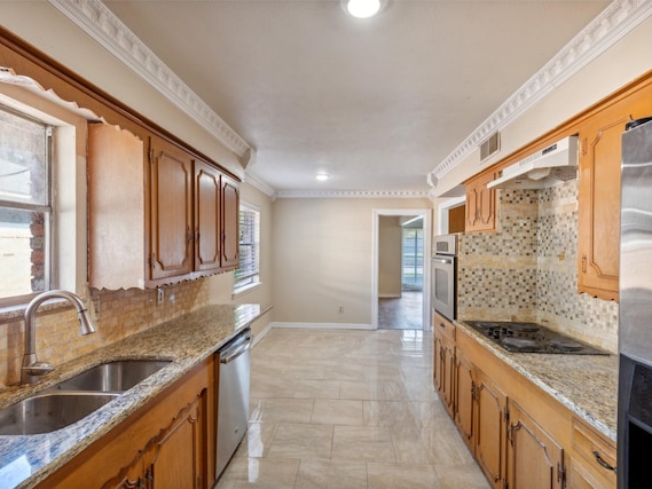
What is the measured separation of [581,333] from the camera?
6.75 feet

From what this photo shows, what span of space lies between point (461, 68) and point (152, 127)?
1808 millimetres

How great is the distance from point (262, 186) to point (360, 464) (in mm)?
4083

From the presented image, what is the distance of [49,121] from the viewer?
1.65 metres

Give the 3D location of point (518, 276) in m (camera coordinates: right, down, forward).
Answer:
(1.56, 0.26, 2.55)

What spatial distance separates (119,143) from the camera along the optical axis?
180 cm

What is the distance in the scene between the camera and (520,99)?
210 cm

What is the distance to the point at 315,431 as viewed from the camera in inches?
107

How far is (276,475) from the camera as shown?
87.0 inches

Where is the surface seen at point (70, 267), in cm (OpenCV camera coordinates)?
(-134, 12, 172)

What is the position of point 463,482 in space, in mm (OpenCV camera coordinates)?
(925, 1598, 2119)

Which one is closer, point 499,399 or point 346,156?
point 499,399

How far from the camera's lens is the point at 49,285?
5.56ft

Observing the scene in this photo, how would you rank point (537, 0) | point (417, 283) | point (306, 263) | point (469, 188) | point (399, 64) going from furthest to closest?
point (417, 283)
point (306, 263)
point (469, 188)
point (399, 64)
point (537, 0)

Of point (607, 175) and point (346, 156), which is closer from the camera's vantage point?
point (607, 175)

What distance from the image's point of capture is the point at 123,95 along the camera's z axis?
5.45 ft

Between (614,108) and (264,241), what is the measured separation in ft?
15.8

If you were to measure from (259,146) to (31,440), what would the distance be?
2.84 metres

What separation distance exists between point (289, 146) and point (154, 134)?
62.5 inches

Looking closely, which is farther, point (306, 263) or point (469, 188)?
point (306, 263)

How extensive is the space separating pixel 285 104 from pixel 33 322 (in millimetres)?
1898

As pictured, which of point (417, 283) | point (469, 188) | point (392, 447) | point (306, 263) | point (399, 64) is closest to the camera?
point (399, 64)

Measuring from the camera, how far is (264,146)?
3.32 meters
